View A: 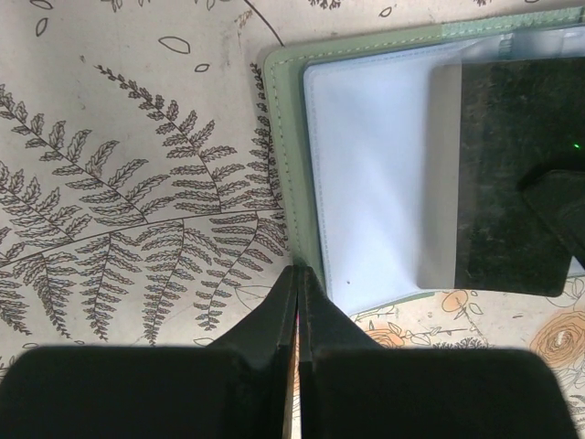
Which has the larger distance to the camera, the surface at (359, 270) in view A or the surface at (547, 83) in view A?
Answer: The surface at (359, 270) in view A.
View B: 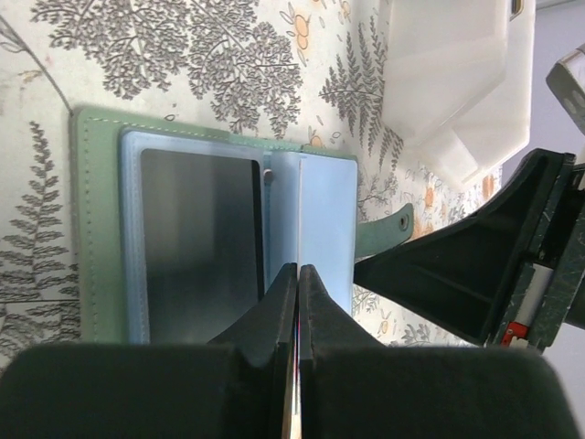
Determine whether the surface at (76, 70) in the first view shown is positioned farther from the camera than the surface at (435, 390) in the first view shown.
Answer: Yes.
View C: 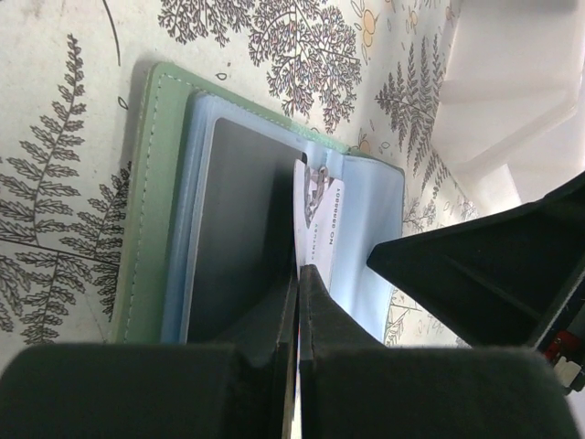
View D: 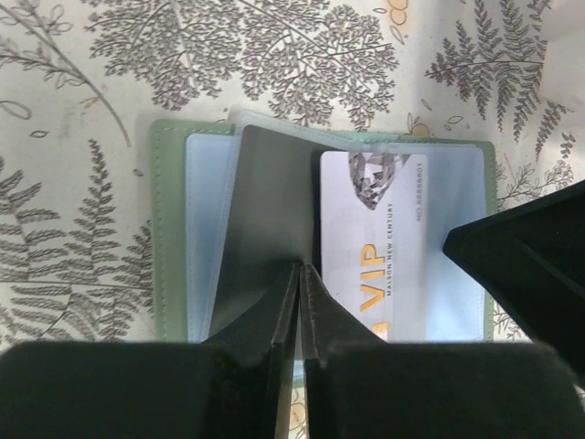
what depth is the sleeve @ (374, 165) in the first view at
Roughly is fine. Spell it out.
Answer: Fourteen centimetres.
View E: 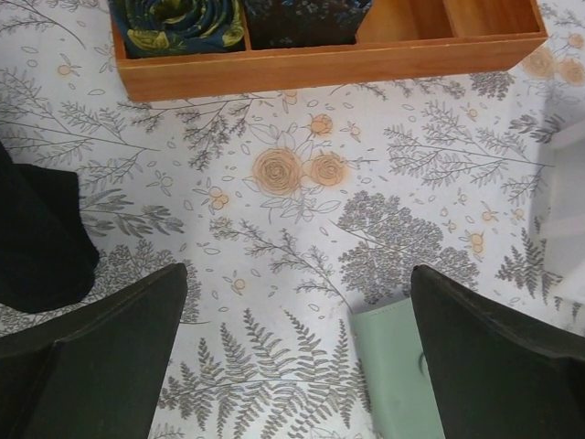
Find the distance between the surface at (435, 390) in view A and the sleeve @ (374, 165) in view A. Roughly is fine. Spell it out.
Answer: Eleven centimetres.
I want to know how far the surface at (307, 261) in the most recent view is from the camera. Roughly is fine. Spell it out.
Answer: Thirty centimetres.
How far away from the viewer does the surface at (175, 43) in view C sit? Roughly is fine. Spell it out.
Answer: Eleven centimetres.
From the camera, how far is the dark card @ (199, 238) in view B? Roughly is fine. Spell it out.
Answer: Fifteen centimetres.
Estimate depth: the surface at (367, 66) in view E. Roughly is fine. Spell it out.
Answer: Thirty-two centimetres.
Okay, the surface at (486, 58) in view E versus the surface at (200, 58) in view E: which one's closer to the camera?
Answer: The surface at (200, 58) in view E.
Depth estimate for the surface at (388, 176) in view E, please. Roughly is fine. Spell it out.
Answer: Thirty-three centimetres.
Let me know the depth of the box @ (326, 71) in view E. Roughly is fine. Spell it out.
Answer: Thirty-one centimetres.
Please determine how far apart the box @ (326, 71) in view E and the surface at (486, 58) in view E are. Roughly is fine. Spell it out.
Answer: Fifteen centimetres.
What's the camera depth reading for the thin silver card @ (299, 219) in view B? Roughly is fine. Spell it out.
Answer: Eighteen centimetres.
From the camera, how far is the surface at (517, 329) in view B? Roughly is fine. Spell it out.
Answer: Seventeen centimetres.
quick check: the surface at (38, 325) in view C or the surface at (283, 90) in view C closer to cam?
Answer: The surface at (38, 325) in view C.
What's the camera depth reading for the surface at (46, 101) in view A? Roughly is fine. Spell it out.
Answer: Eleven centimetres.
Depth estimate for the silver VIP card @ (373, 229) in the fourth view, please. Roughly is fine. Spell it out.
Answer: Sixteen centimetres.
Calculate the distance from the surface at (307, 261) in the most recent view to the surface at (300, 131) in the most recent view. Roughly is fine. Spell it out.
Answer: Eleven centimetres.
